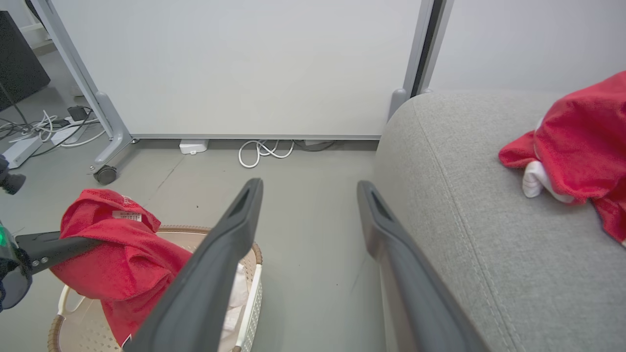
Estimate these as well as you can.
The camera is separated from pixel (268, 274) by 53.6 cm.
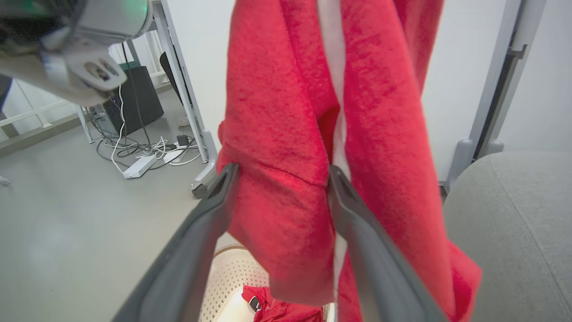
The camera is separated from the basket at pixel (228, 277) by 53.3 cm.
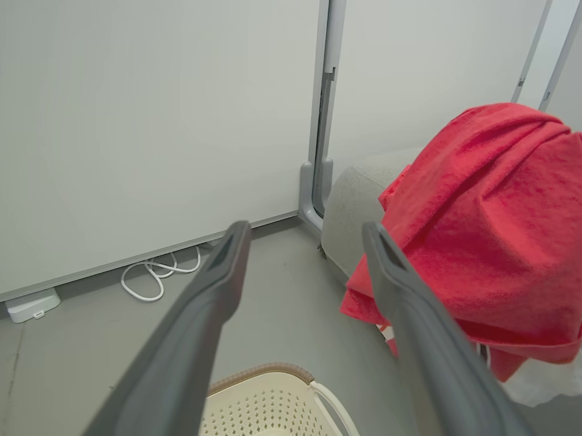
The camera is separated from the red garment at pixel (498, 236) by 13.1 cm.
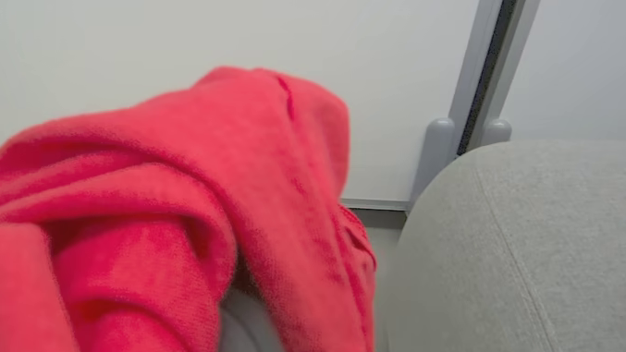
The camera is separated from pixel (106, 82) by 69.6 cm.
